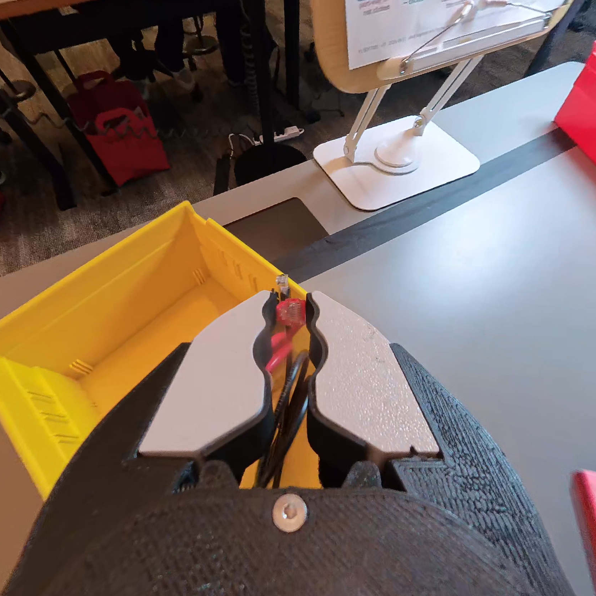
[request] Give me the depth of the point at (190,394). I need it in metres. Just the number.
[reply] 0.075
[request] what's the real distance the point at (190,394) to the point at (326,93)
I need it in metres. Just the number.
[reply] 2.315
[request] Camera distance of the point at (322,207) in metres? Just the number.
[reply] 0.430
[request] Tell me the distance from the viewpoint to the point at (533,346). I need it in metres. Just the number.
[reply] 0.319
